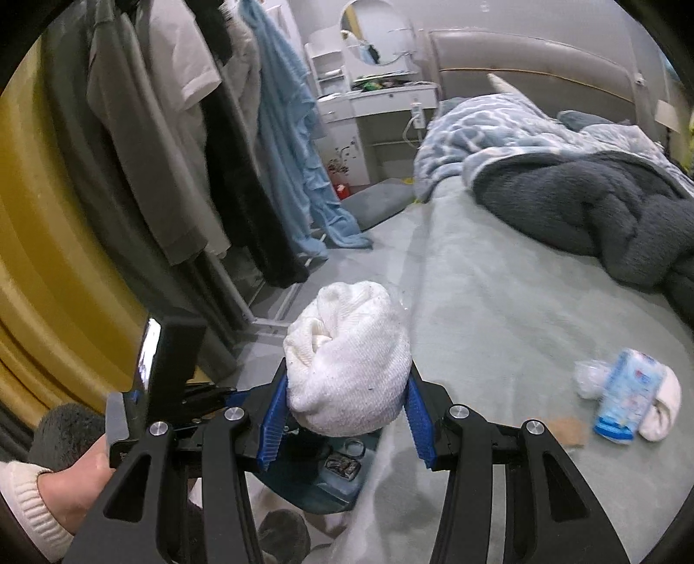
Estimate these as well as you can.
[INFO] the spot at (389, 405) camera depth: 10 centimetres.
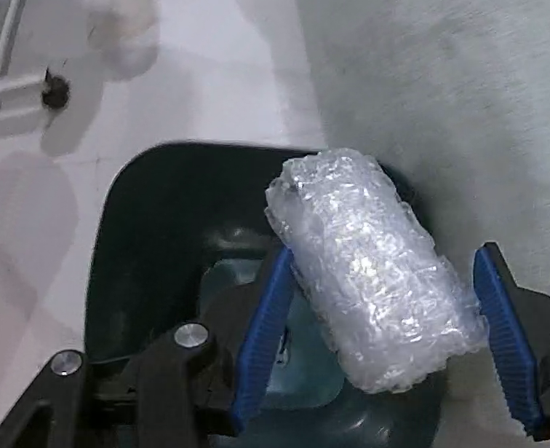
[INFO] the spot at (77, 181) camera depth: 60 centimetres.
